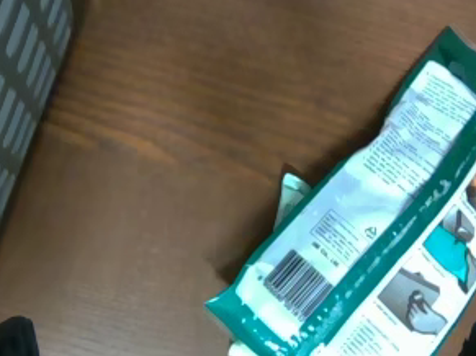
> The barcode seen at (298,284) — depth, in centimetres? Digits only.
33.8
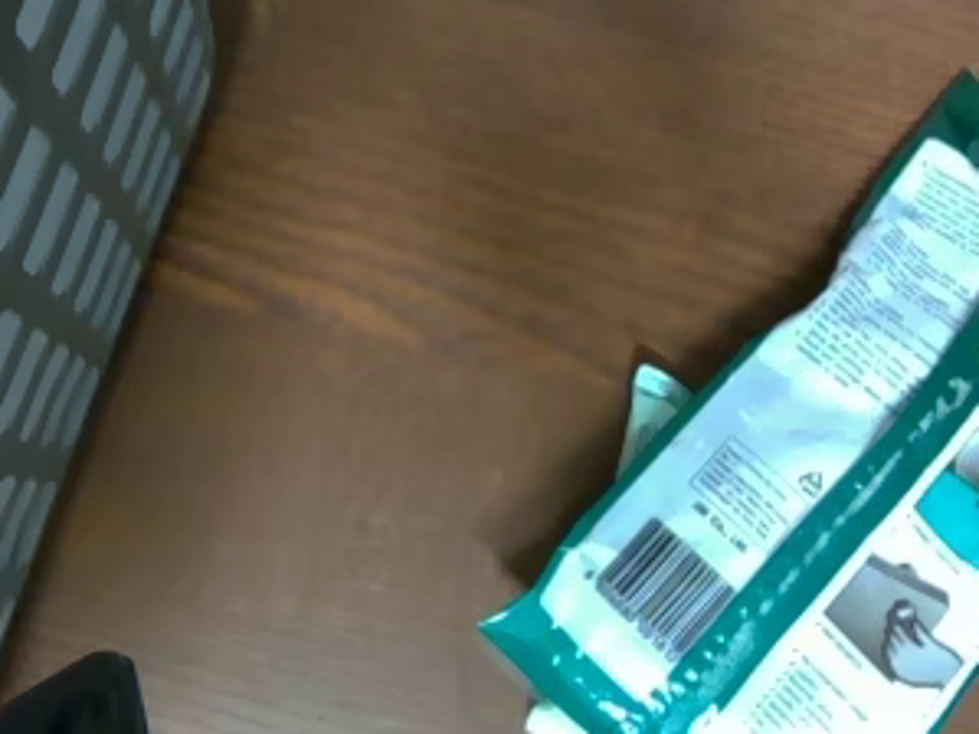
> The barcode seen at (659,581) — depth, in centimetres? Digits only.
33.8
